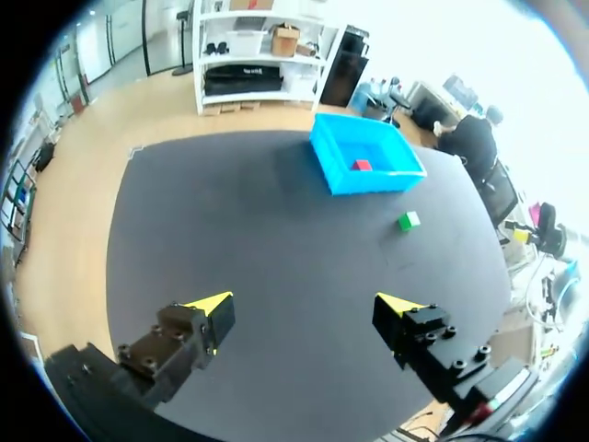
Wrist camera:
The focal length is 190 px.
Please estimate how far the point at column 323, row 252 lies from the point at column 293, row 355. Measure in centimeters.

16.5 centimeters

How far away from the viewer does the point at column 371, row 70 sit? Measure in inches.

61.1 inches

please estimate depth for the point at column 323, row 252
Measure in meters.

0.303 meters

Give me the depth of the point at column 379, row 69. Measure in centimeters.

155.2 centimeters

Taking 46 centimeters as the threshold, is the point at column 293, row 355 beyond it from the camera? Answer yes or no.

No

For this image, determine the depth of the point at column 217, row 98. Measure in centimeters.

129.2 centimeters

